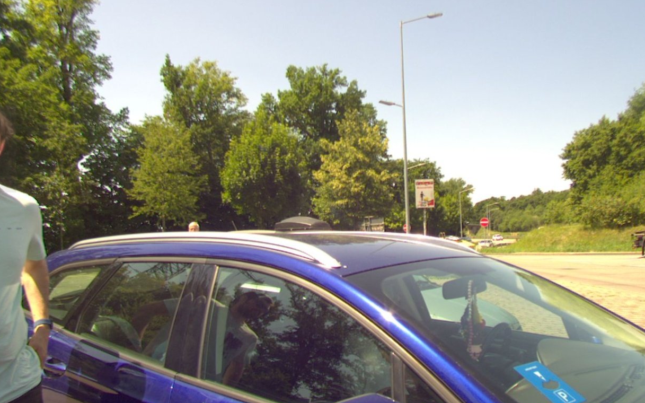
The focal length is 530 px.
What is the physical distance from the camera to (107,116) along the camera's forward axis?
43.4 meters

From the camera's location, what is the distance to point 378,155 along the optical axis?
24368 millimetres

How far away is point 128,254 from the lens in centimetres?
228

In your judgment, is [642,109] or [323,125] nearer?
[642,109]

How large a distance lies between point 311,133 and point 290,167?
37.0 m

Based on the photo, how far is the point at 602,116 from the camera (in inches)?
1904

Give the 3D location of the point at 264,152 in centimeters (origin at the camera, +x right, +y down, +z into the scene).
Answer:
(-389, -310, 3520)

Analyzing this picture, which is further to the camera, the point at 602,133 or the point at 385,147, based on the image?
the point at 602,133

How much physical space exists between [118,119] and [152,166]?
14.2 meters

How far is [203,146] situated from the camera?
46.8 m

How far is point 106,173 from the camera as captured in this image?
3795cm

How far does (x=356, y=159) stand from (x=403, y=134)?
4647 mm

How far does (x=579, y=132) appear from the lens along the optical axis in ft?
166

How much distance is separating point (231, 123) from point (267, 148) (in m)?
23.7

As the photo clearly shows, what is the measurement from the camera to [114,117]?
43.9 metres

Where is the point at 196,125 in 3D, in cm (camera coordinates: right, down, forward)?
(-1077, -625, 4551)

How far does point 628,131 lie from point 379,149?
109 ft

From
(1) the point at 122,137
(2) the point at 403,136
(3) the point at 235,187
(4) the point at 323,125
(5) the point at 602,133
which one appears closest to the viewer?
(2) the point at 403,136

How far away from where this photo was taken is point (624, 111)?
49.5m

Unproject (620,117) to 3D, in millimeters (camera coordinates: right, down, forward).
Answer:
(27606, -7574, 49448)

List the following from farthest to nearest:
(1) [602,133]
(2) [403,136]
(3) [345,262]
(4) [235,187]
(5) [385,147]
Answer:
(1) [602,133] → (4) [235,187] → (2) [403,136] → (5) [385,147] → (3) [345,262]

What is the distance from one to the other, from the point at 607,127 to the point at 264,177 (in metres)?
31.9

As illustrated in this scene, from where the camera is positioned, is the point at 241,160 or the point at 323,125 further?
the point at 323,125
